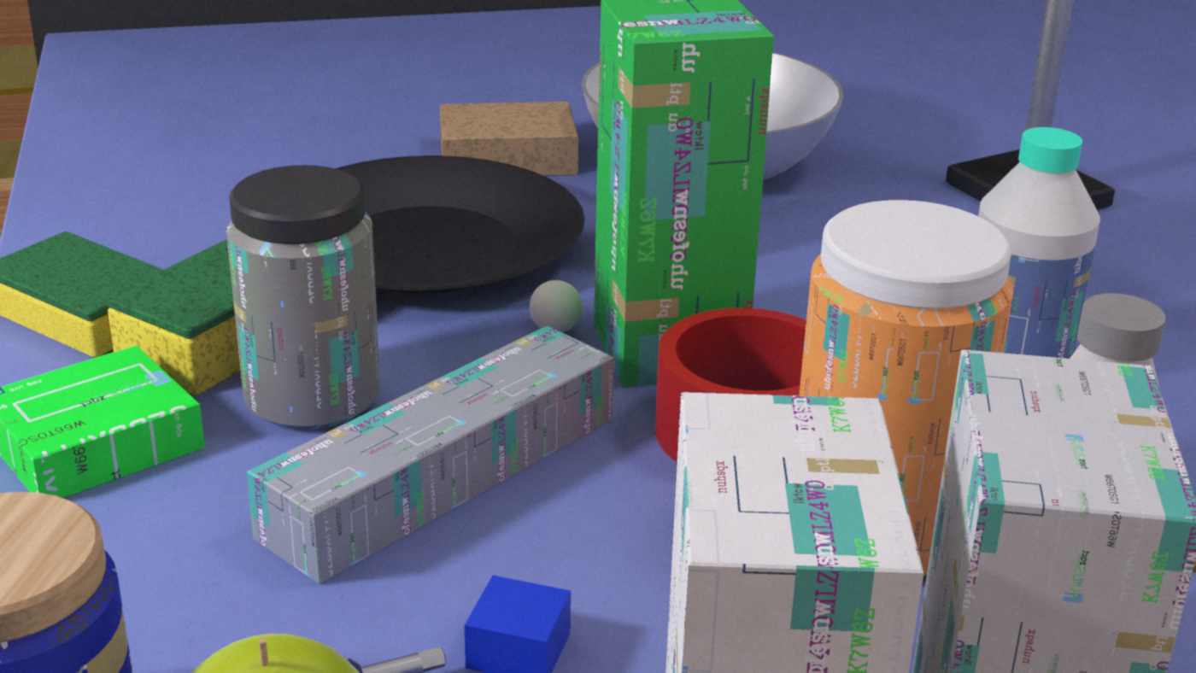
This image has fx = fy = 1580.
<question>Straight-line distance, the box located at (96, 423) to the sponge located at (67, 289)? Give it in centimetres. Round it.</question>
<answer>14</answer>
<question>Straight-line distance, the spot at (690, 247) to the jar located at (304, 295)? Give it in centimetres. Round it.</question>
<answer>20</answer>
<question>Straight-line distance, the spot at (1116, 540) to the ball located at (556, 306)? Give it in centimetres. Round it.</question>
<answer>45</answer>
<question>Straight-line distance, the spot at (900, 247) to the spot at (530, 469)? Give it in centimetres. Round it.</question>
<answer>23</answer>
<question>Straight-line distance, the spot at (67, 547) to the spot at (316, 423)? Give it in centimetres. Round it.</question>
<answer>25</answer>
<question>camera to the jar located at (304, 295) distance pls
Give it in centimetres. Round it.</question>
<answer>76</answer>
<question>What's the distance to the ball located at (556, 306) from the camera position? Give it in centimetres. Round it.</question>
<answer>88</answer>
<question>Estimate the distance between the camera and the sponge located at (67, 289). Give it in centimetres. Round it.</question>
<answer>87</answer>
